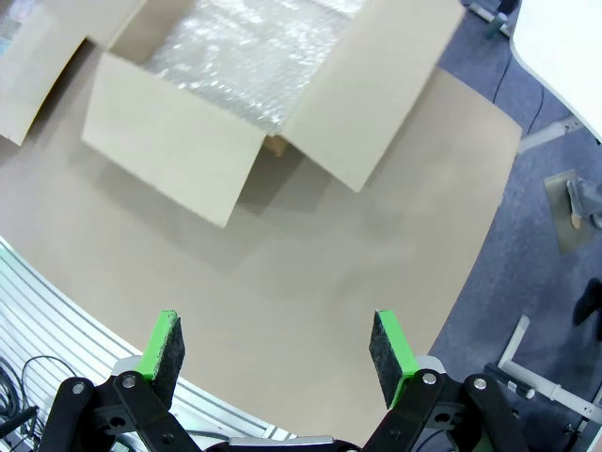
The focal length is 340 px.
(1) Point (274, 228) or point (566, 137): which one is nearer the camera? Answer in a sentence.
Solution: Comparing how far point (274, 228) and point (566, 137) are from the camera, the nearer is point (274, 228).
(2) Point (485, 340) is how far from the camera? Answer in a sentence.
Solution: Measured from the camera, point (485, 340) is 1381 mm away.
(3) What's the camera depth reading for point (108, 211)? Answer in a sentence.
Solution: Looking through the camera, point (108, 211) is about 441 mm away.
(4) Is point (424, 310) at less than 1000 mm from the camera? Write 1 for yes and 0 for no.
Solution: 1
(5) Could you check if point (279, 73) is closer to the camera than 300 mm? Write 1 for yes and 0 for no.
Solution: 0
